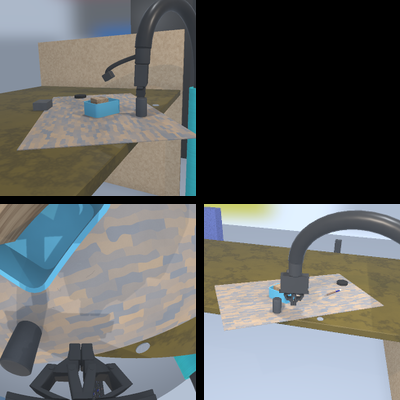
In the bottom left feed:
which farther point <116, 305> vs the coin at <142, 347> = coin at <142, 347>
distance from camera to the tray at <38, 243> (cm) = 8.1
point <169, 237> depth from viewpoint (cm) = 9.8
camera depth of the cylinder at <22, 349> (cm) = 8.8
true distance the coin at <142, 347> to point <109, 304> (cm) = 10.2
